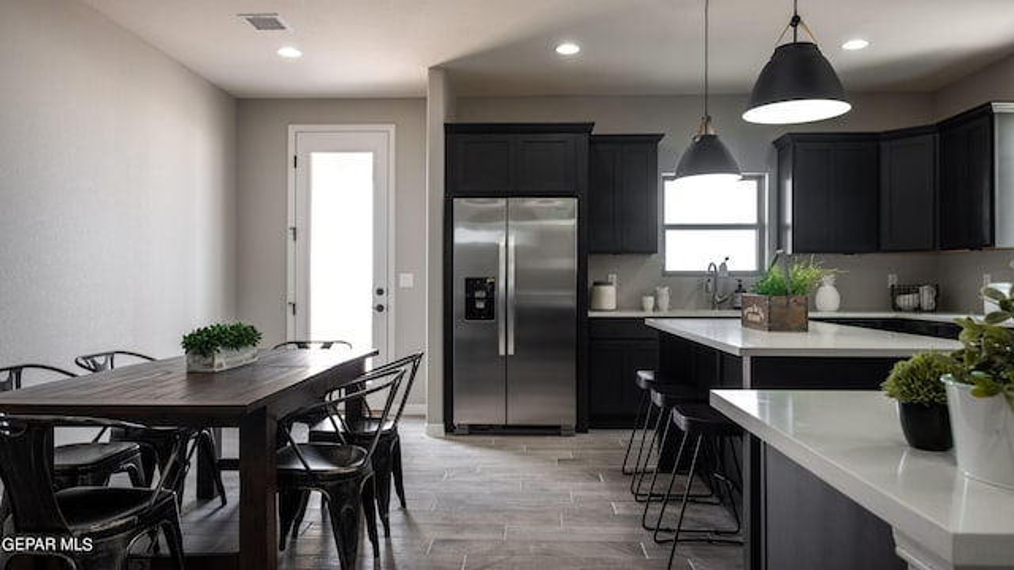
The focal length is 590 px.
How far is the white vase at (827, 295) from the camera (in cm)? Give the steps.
Edges: (827, 274), (827, 312)
Actual size ≈ 32.5 cm
Size in pixels = 312 − 274 = 38 px
Depth = focal length × actual size / size in pixels = 590 × 32.5 / 38 = 504.6 cm
